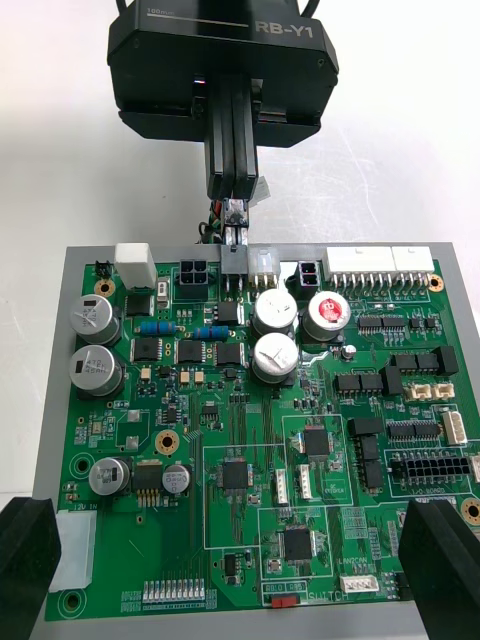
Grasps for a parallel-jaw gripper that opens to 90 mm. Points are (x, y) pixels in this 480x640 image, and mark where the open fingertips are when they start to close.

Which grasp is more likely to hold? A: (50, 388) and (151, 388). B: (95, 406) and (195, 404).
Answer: A

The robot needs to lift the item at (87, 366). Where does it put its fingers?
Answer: [[22, 385], [179, 368]]

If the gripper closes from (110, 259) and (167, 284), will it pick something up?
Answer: Yes

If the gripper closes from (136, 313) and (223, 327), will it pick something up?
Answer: No

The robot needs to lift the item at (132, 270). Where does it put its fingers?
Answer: [[97, 269], [180, 278]]

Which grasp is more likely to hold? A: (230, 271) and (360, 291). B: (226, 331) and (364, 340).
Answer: B

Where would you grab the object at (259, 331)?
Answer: [[229, 304], [347, 371]]

